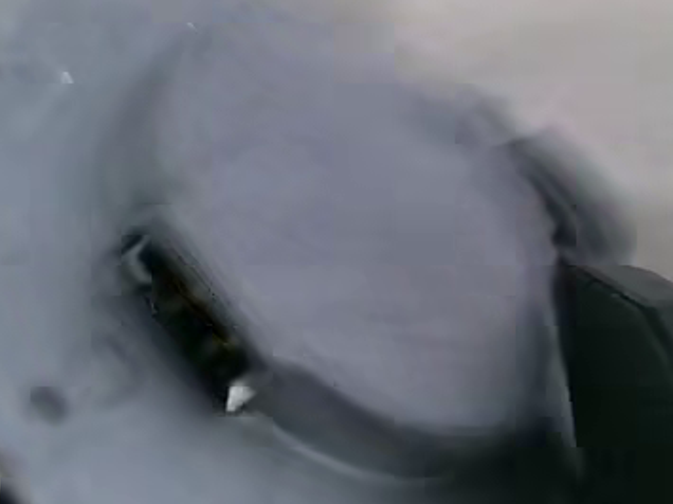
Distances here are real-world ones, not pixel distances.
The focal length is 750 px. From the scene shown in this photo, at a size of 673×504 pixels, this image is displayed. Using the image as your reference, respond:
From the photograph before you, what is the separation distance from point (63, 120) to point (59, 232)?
0.051 feet

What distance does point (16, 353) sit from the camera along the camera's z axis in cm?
6.6

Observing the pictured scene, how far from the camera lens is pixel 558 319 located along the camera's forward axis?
0.090m

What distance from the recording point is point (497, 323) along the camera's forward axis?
8.6 centimetres

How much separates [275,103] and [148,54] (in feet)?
0.056

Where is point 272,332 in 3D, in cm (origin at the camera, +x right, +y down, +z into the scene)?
(-0.6, 0.8, 7.4)

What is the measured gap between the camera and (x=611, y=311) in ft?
0.257

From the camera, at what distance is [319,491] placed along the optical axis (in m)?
0.075

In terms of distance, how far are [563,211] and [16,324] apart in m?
0.077

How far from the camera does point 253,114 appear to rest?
0.297 ft

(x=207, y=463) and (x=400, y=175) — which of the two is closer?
(x=207, y=463)

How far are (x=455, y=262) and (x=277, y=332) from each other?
0.083 ft

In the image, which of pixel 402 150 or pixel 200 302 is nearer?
pixel 200 302

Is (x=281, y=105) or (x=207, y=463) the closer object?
(x=207, y=463)

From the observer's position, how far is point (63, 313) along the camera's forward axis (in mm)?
70

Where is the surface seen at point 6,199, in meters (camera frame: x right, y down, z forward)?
(-0.033, -0.005, 0.074)

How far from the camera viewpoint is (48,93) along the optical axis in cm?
8.4

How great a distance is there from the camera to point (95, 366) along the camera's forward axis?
69 mm

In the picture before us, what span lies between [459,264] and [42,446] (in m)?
0.049

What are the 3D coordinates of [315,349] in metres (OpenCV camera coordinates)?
(-0.002, 0.010, 0.075)
